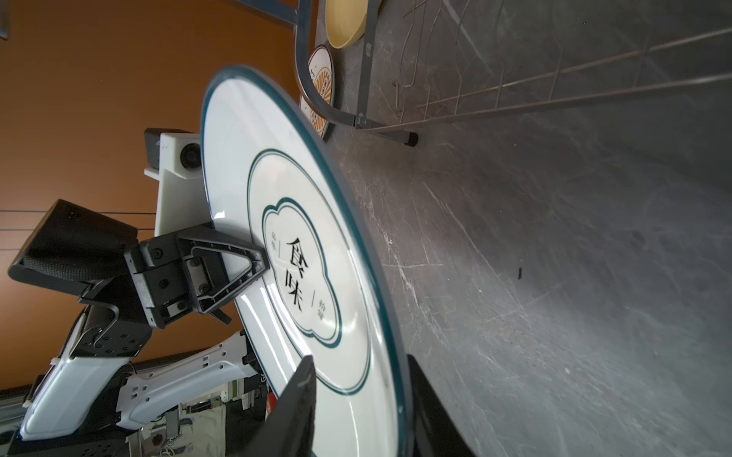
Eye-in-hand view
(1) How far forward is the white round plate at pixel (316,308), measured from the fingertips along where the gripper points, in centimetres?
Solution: around 4.2 centimetres
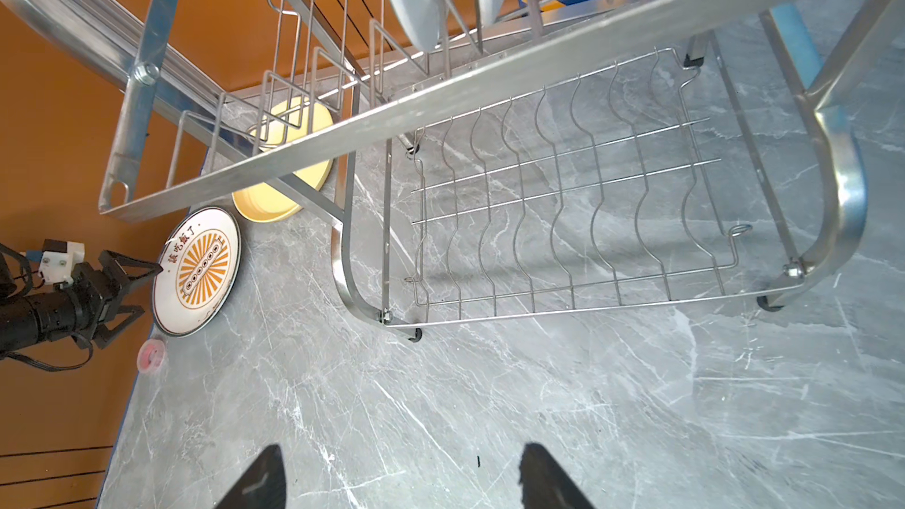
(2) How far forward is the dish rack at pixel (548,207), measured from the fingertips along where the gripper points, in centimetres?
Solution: around 32.0 centimetres
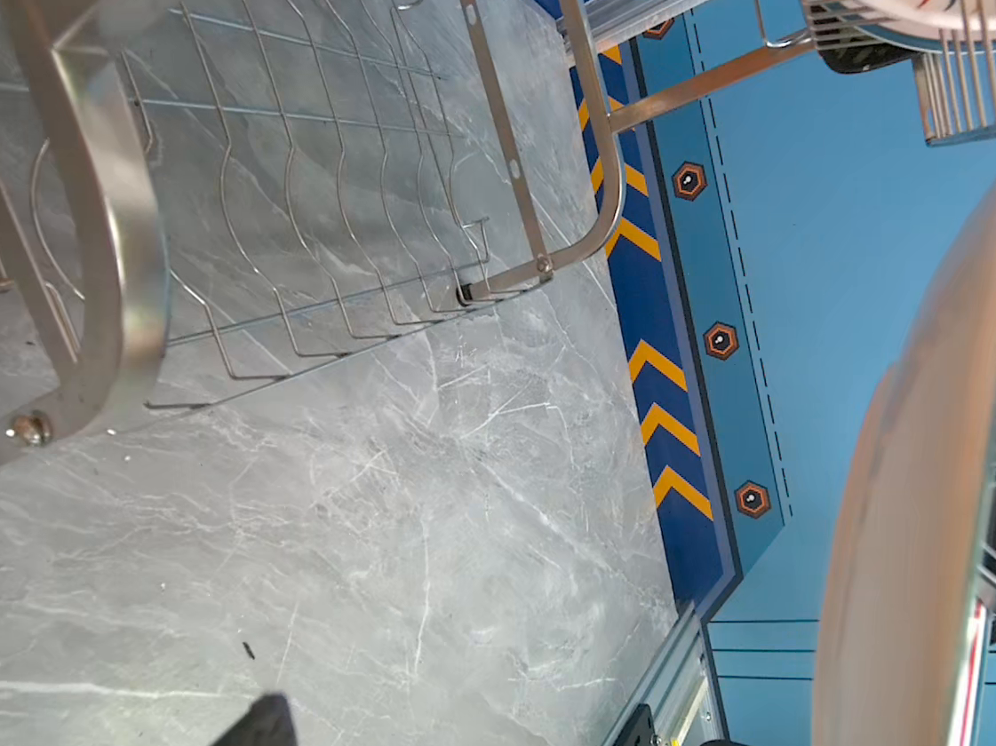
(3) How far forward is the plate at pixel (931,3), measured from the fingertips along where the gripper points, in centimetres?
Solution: around 16.9 centimetres
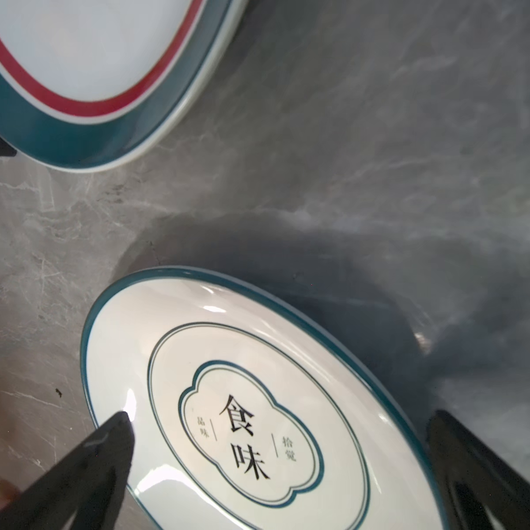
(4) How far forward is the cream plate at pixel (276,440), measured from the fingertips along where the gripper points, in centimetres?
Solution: around 3.0 centimetres
